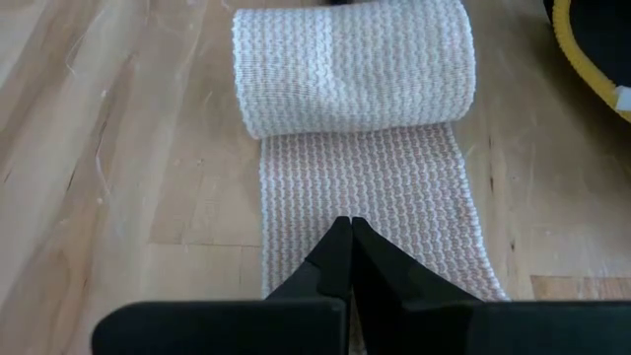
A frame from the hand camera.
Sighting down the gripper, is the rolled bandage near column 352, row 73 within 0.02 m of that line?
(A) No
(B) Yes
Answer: (A)
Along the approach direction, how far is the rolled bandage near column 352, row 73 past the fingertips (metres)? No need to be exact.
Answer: 0.01 m
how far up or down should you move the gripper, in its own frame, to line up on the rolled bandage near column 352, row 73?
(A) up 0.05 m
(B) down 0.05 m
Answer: (A)
